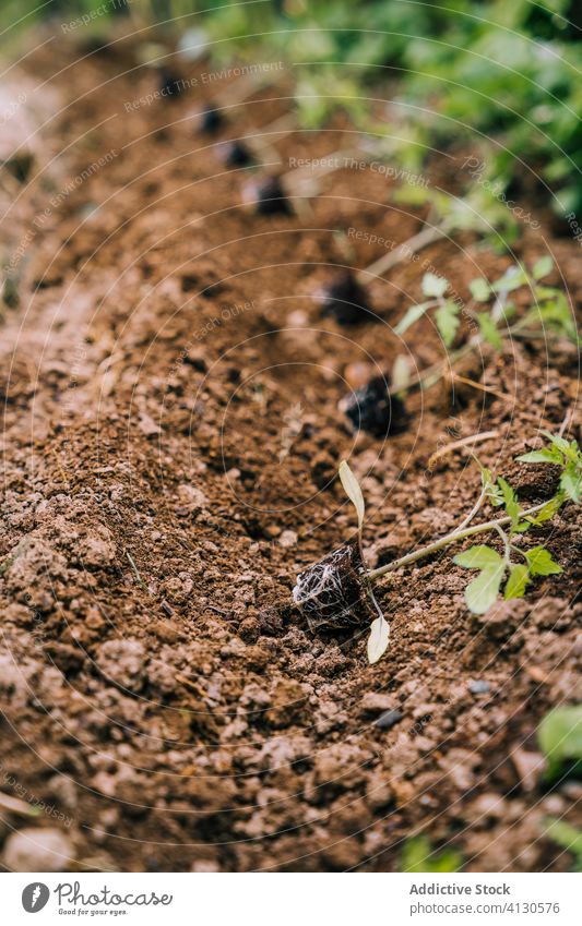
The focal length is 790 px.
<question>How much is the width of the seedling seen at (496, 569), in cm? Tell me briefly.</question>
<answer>About 8.9 centimetres, judging by the image.</answer>
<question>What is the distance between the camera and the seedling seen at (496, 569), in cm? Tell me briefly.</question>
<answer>Roughly 33.4 centimetres.</answer>
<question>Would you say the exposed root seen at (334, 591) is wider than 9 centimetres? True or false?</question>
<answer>false</answer>
